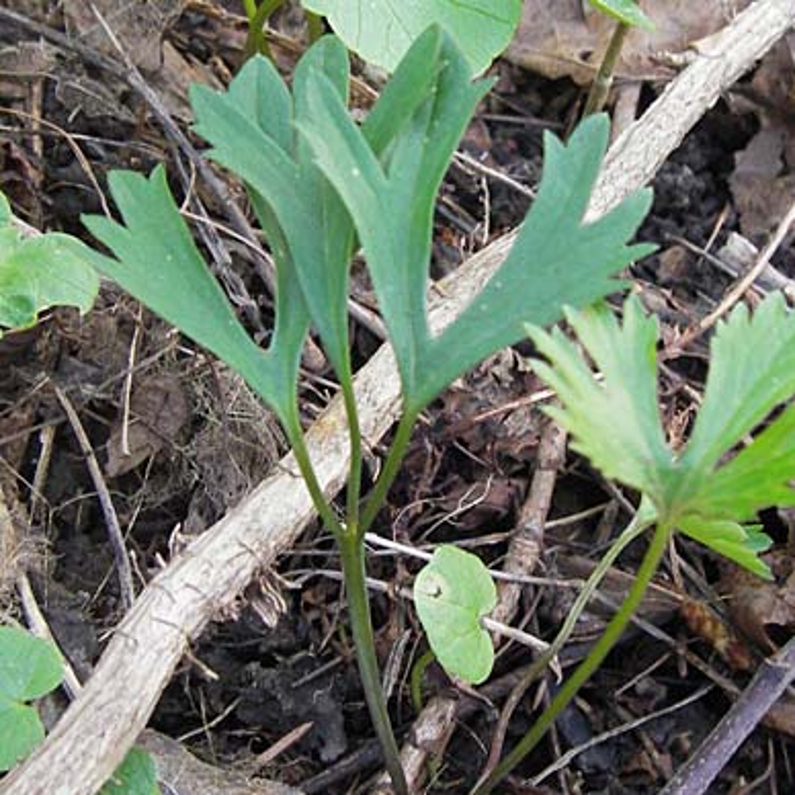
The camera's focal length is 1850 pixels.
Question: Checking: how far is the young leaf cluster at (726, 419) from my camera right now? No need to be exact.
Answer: 0.26 meters from the camera.

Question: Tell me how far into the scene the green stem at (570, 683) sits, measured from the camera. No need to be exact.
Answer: I'd estimate 0.30 meters.

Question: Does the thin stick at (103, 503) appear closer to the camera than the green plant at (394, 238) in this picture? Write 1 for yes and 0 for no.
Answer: 0

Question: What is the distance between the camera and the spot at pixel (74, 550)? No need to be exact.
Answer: 0.37 meters from the camera.

